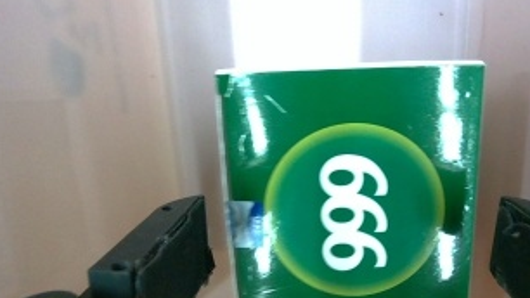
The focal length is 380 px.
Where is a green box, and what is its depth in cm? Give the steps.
Pixel: (350, 141)
Opposite edges: (225, 203), (474, 197)
Apparent span = √((474 − 225)² + (203 − 197)²) = 249 px
Physical span ≈ 7.5 cm
Distance from the camera = focal length × physical span ÷ apparent span = 380 × 7.5 ÷ 249 = 11.4 cm
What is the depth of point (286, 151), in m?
0.114
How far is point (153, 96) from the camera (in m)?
0.184
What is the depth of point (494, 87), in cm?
17.8
